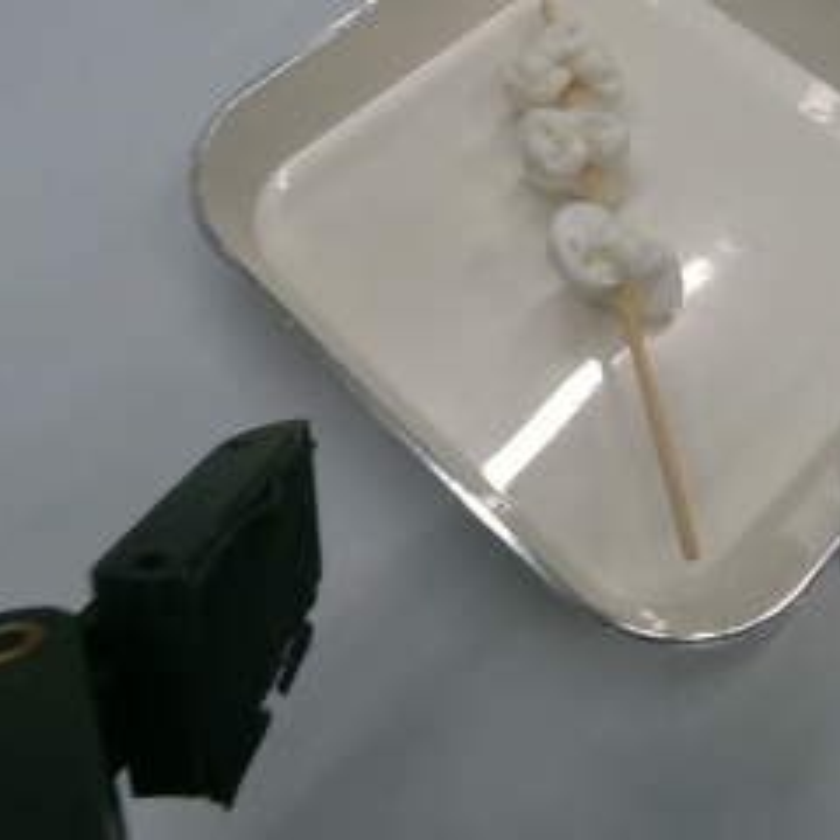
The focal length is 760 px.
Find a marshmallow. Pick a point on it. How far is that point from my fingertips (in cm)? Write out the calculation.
Where the fingertips would meet: pixel (573, 463), depth ≈ 11.2 cm
Marshmallow: pixel (603, 257), depth ≈ 15.5 cm
Ahead = object depth - fingertip depth = 15.5 - 11.2 = 4.3 cm
Right of the fingertips ≈ 1.0 cm
Down from the fingertips ≈ -4.0 cm
Straight-line distance = sqrt(ahead^2 + right^2 + down^2) = sqrt(4.3^2 + 1.0^2 + (-4.0)^2) = 6.0 cm
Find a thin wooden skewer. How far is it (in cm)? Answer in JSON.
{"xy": [572, 96], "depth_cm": 17.9}
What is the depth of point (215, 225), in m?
0.15
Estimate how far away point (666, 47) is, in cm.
19.1
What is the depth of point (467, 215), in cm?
17.0
